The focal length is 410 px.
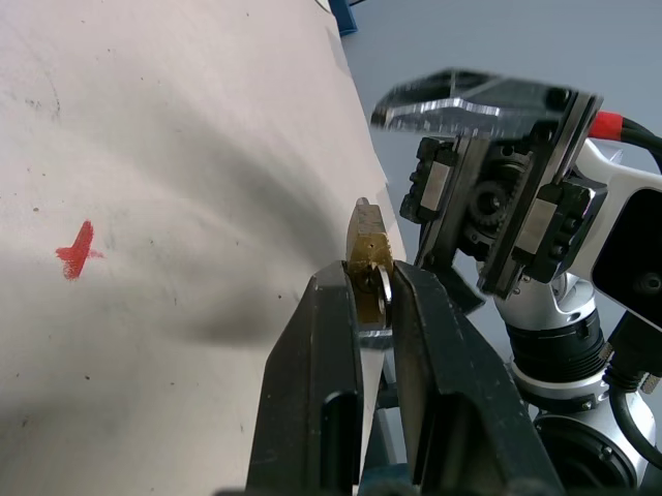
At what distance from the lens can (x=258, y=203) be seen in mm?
197

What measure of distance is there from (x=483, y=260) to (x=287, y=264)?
9.7 cm

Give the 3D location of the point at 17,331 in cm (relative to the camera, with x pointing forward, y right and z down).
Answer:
(7.9, -6.2, 1.6)

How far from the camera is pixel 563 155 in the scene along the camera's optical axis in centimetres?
12.5

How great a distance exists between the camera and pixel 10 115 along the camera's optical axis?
0.090m

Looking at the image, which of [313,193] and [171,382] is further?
[313,193]

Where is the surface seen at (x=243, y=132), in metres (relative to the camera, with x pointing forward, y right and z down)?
(0.205, -0.044, -0.059)

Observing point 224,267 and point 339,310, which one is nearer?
point 339,310

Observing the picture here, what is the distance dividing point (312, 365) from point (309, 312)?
0.042ft

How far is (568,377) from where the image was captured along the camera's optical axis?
0.263 m

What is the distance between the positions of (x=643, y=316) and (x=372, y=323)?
0.107 meters

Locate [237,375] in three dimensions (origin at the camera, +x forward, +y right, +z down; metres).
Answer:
(0.142, -0.033, 0.045)

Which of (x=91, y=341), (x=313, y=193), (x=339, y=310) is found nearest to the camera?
(x=339, y=310)

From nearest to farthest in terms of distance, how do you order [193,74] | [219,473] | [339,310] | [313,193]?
[339,310] < [219,473] < [193,74] < [313,193]

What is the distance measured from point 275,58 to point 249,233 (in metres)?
0.177

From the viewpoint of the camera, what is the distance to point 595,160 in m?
0.138

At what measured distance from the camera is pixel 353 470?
0.062 metres

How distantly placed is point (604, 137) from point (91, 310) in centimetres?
17.0

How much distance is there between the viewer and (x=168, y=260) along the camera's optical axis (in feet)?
0.411

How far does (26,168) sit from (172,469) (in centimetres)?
8.2

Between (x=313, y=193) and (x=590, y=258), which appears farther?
(x=313, y=193)

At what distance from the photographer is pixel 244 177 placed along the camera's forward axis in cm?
19.2

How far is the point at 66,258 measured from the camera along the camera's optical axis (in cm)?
9.4
